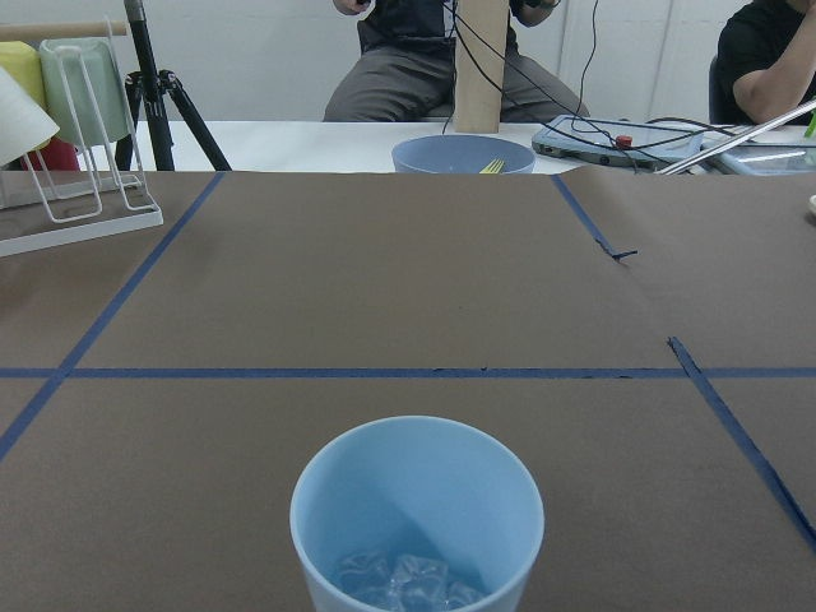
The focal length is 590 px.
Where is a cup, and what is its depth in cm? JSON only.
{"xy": [426, 487], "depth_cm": 22.2}
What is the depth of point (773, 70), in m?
1.48
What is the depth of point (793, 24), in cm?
147.4
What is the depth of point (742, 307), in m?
0.46
